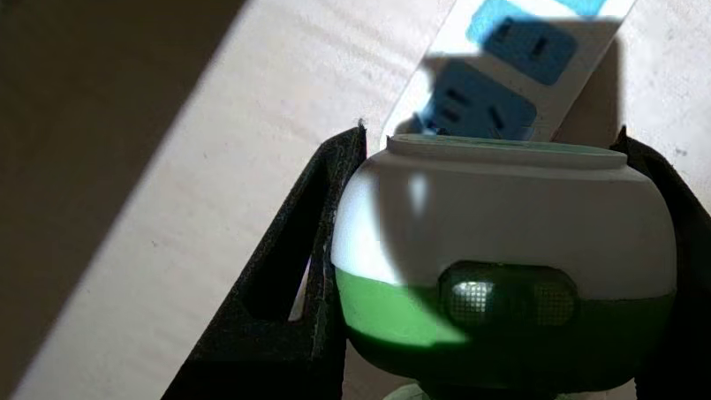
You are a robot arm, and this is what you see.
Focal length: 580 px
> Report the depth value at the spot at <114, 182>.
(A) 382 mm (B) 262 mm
(B)
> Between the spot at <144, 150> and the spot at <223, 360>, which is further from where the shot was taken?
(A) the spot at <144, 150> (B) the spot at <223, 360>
(A)
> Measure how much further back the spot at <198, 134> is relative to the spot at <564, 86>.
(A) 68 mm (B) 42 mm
(A)
